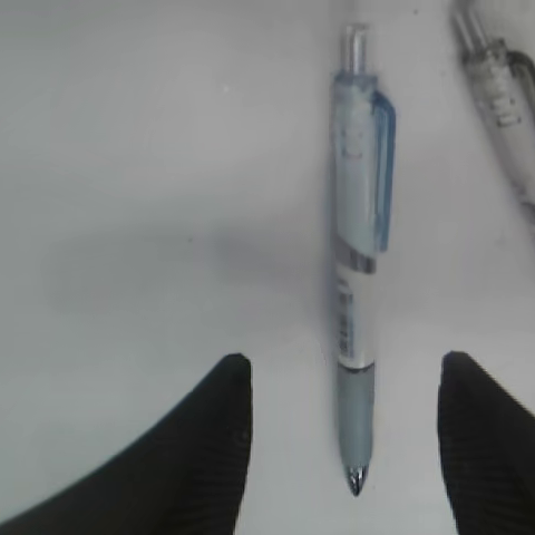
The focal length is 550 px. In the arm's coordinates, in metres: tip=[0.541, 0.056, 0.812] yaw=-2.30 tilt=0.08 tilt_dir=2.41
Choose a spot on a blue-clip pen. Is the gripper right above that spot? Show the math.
Blue-clip pen: at (356, 251)
Going straight down, the gripper lands at: (344, 301)
Error right in the image ≈ 0.002 m
Error up in the image ≈ 0.015 m
Image right, in the arm's axes = (cos(yaw), sin(yaw)) = (cos(-2.30), sin(-2.30)) = (-0.666, -0.746)
Image up, in the arm's axes = (-sin(yaw), cos(yaw)) = (0.746, -0.666)
Move = error right × image right + error up × image up = 0.002 × (-0.666, -0.746) + 0.015 × (0.746, -0.666) = (0.010, -0.011) m
Goal = tip + move = (0.541, 0.056) + (0.010, -0.011) = (0.551, 0.045) m
Distance to move = √(0.010² + (-0.011)²) = 0.015 m
Lined up (within 0.02 m)? 0.015 < 0.02, so yes
